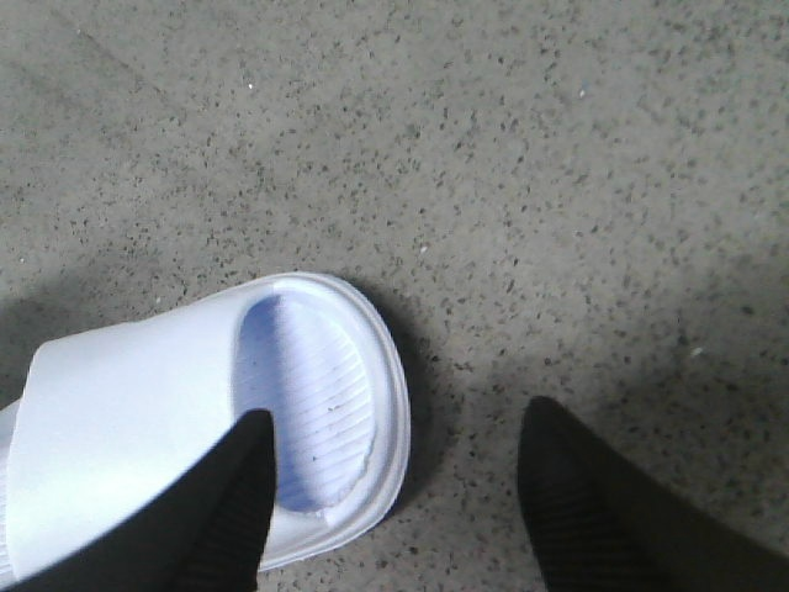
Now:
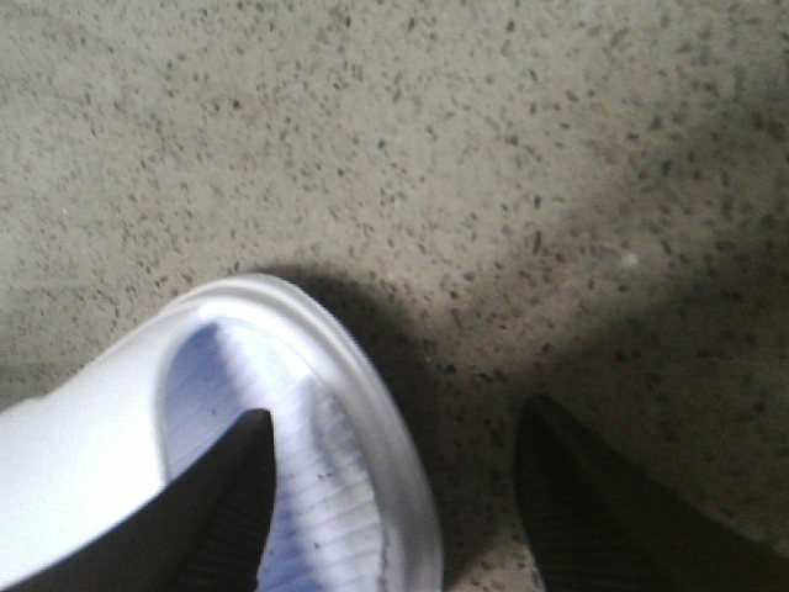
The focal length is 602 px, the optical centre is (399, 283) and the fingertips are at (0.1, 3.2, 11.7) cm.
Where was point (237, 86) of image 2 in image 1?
[329, 157]
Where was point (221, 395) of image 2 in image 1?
[269, 348]
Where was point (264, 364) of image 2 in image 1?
[308, 331]
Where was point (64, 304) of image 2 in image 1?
[139, 279]
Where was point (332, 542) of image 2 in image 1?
[327, 453]
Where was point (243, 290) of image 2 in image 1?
[309, 277]
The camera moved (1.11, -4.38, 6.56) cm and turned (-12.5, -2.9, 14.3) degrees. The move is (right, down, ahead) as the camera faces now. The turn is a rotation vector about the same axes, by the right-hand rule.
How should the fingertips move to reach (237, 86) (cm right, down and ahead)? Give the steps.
In image 1: (329, 157)
Lens distortion: small
With the camera's turn undone = (329, 157) rotated by (12.5, 2.9, -14.3) degrees = (308, 33)
Parallax in x = 308 - 237 = 71 px
Pixels from centre = 308 - 399 = -91 px
Depth = (focal length * move right - pixels from centre * move ahead) / parallax = (602 * 1.11 - (-91) * 6.56) / 71 = (668.22 - (-596.96)) / 71 = 1265.18 / 71 = 17.8 cm
Right of the camera = (x - centre x) * depth / focal length = (237 - 399) * 17.8 / 602 = -4.8 cm
Down from the camera = (y - centre y) * depth / focal length = (86 - 283) * 17.8 / 602 = -5.8 cm
Offset = (right, down, depth) - fingertips = (-4.8, -5.8, 17.8) - (0.1, 3.2, 11.7) = (-4.9, -9.0, 6.1) cm
Would closing now pinch that exact spot? no
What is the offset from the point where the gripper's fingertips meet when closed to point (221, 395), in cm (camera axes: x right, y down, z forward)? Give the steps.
In image 1: (269, 348)
Lens distortion: small
With the camera's turn undone = (269, 348) rotated by (12.5, 2.9, -14.3) degrees = (304, 243)
Parallax in y = 243 - 395 = -152 px
Pixels from centre = 243 - 283 = -40 px
Depth = (focal length * move down - pixels from centre * move ahead) / parallax = (602 * (-4.38) - (-40) * 6.56) / (-152) = (-2636.76 - (-262.4)) / (-152) = -2374.36 / (-152) = 15.6 cm
Right of the camera = (x - centre x) * depth / focal length = (221 - 399) * 15.6 / 602 = -4.6 cm
Down from the camera = (y - centre y) * depth / focal length = (395 - 283) * 15.6 / 602 = 2.9 cm
Offset = (right, down, depth) - fingertips = (-4.6, 2.9, 15.6) - (0.1, 3.2, 11.7) = (-4.7, -0.3, 3.9) cm
Would closing now pinch that exact spot? no
